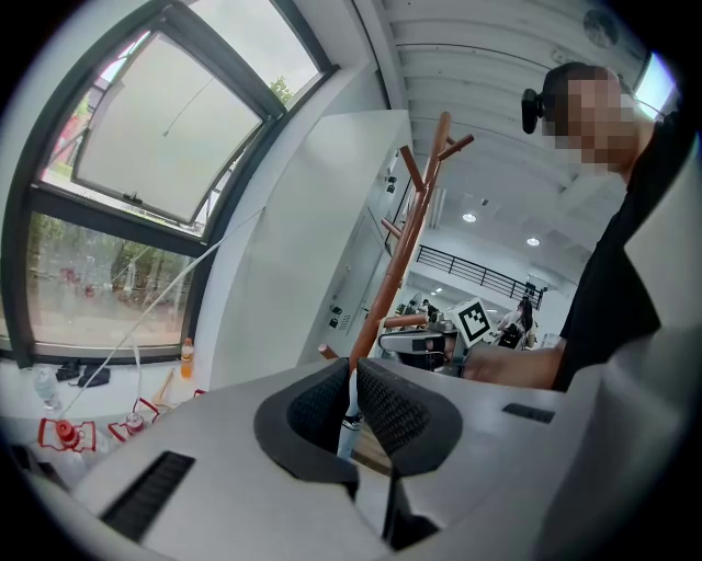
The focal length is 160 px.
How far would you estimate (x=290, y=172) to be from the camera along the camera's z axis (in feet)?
1.952

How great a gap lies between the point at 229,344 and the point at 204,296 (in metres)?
0.364

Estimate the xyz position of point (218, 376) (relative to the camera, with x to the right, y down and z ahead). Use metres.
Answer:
(-0.633, 0.463, 0.589)

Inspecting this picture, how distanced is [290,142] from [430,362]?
102.5 centimetres

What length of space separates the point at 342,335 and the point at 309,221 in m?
0.479

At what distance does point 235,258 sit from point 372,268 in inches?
23.92

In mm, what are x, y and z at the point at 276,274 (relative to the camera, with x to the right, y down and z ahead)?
(-250, -15, 517)

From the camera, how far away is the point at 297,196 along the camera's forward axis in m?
0.545

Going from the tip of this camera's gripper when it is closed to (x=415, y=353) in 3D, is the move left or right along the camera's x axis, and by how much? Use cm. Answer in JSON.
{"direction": "right", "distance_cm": 9.8}

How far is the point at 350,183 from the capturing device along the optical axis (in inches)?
18.50

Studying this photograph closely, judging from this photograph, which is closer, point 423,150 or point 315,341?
point 315,341

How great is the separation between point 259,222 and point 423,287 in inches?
205.05

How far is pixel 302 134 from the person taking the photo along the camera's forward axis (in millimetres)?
638

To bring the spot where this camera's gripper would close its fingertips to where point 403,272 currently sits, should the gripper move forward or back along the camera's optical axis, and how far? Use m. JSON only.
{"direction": "forward", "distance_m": 0.205}

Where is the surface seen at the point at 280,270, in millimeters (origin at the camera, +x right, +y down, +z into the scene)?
(-237, -29, 514)

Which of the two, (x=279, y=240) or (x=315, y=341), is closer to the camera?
(x=315, y=341)

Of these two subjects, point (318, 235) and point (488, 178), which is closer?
point (318, 235)

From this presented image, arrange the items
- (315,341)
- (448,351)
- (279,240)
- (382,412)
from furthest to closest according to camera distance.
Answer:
(279,240) → (315,341) → (448,351) → (382,412)

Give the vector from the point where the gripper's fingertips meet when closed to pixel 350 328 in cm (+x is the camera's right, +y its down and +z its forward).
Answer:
(-1.9, 17.4, 63.2)

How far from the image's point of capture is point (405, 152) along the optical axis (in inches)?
10.62

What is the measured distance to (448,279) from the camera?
15.621 feet

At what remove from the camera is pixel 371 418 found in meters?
0.080

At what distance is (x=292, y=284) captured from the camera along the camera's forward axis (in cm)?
48.4

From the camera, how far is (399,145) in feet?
1.642

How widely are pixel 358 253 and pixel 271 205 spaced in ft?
1.352

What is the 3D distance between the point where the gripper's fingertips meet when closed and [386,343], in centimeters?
18.4

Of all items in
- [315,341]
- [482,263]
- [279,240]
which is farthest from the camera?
[482,263]
